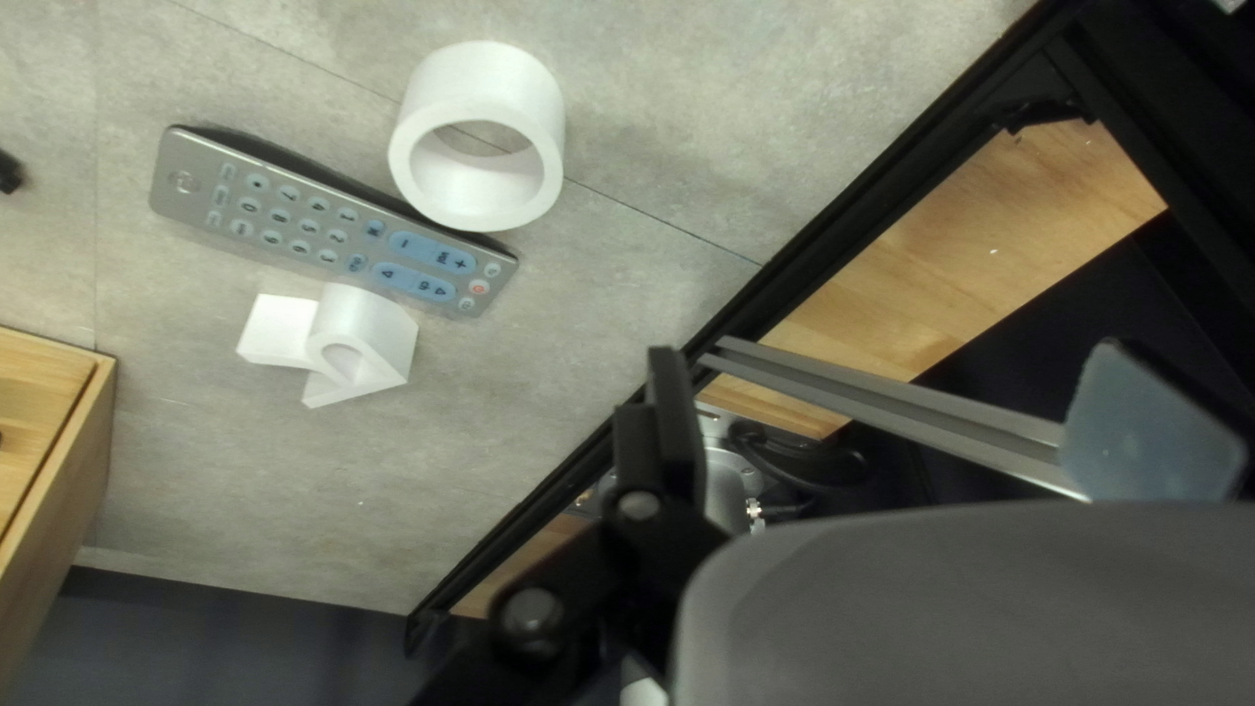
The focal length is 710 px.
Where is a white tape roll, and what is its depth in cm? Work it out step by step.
Position in the image: (481, 82)
Edge pixels: (472, 230), (481, 40)
Apparent size = √((481 − 472)² + (230 − 40)²) = 190 px
Real size ≈ 7.2 cm
Depth = focal length × real size / apparent size = 710 × 7.2 / 190 = 26.9 cm
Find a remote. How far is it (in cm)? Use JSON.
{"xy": [237, 187], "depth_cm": 28.9}
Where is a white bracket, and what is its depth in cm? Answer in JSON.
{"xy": [342, 336], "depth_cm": 34.5}
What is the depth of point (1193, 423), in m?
0.12
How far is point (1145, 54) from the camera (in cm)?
22.7
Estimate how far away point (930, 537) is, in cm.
8.3
